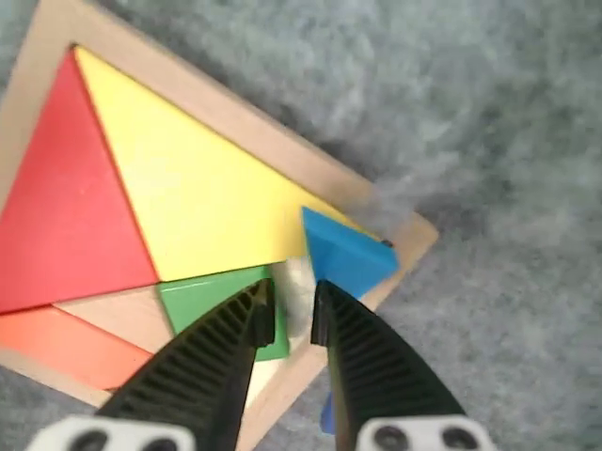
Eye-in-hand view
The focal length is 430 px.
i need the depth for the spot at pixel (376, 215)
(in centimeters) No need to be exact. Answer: 13 centimeters
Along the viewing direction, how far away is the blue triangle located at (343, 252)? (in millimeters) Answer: 122 millimeters
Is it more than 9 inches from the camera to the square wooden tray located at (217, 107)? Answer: No
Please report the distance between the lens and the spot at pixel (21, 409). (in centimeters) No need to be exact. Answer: 17 centimeters
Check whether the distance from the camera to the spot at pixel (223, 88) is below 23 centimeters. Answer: Yes
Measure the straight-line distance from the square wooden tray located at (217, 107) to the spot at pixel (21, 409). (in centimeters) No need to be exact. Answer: 15 centimeters
